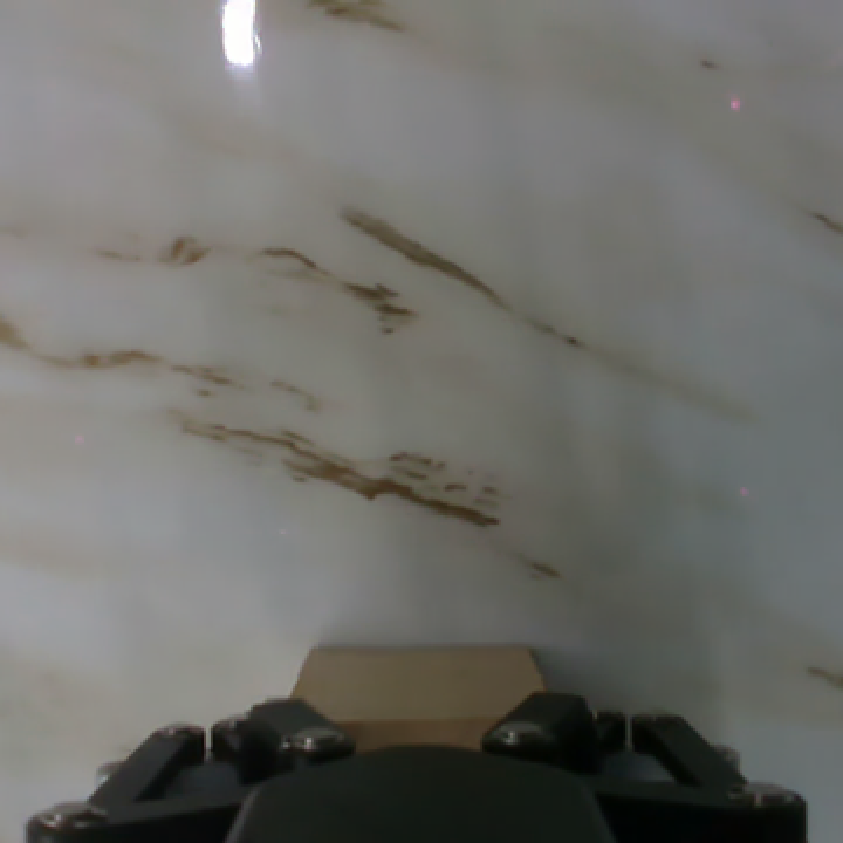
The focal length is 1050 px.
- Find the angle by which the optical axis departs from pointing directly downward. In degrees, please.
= 2
